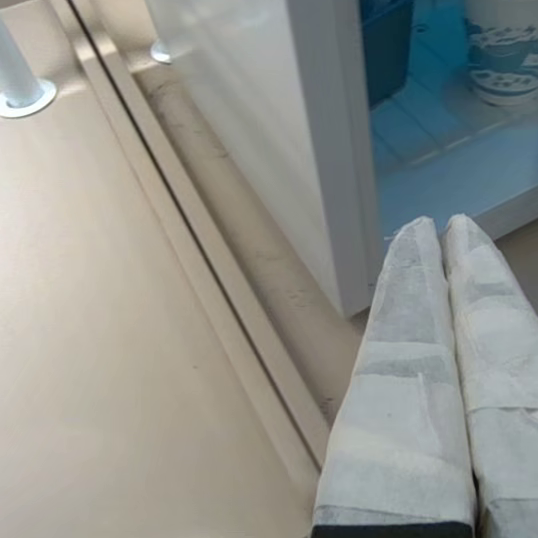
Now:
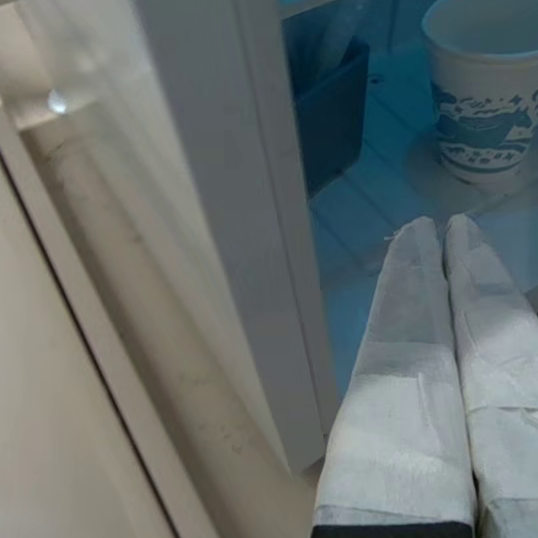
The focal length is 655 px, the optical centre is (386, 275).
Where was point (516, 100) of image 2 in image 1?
[530, 29]
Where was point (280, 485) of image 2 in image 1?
[335, 331]
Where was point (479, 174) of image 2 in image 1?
[502, 97]
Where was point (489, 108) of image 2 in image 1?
[509, 36]
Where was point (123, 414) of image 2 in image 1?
[215, 276]
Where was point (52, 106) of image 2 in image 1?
[154, 56]
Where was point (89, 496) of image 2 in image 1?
[189, 334]
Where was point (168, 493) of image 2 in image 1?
[250, 327]
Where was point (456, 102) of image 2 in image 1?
[482, 32]
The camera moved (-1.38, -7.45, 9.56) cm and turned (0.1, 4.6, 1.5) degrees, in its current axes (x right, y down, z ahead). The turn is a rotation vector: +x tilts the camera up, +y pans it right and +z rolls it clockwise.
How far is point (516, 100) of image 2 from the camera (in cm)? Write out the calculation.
Match in image 1: (530, 29)
Lens distortion: small
Corrected for the turn = (530, 29) rotated by (-0.1, -4.6, -1.5) degrees = (469, 31)
Disparity in y = 31 - 100 = -69 px
Pixels from centre = 31 - 275 = -244 px
Depth = (focal length * move down - pixels from centre * move ahead) / disparity = (655 * (-7.45) - (-244) * 9.56) / (-69) = (-4879.75 - (-2332.64)) / (-69) = -2547.11 / (-69) = 36.9 cm
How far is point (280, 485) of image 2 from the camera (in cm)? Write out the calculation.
Match in image 1: (335, 331)
Lens distortion: small
Corrected for the turn = (335, 331) rotated by (-0.1, -4.6, -1.5) degrees = (283, 335)
Disparity in y = 335 - 485 = -150 px
Pixels from centre = 335 - 275 = 60 px
Depth = (focal length * move down - pixels from centre * move ahead) / disparity = (655 * (-7.45) - 60 * 9.56) / (-150) = (-4879.75 - 573.6) / (-150) = -5453.35 / (-150) = 36.4 cm
